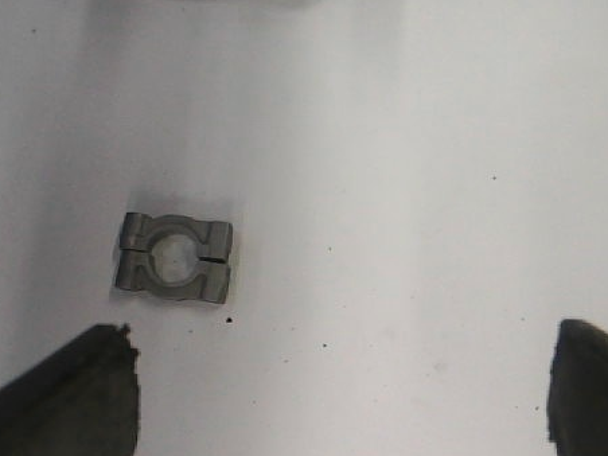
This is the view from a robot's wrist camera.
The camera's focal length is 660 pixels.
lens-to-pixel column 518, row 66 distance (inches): 13.8
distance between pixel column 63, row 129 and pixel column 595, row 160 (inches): 10.9
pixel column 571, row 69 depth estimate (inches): 13.8
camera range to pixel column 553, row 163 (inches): 13.3
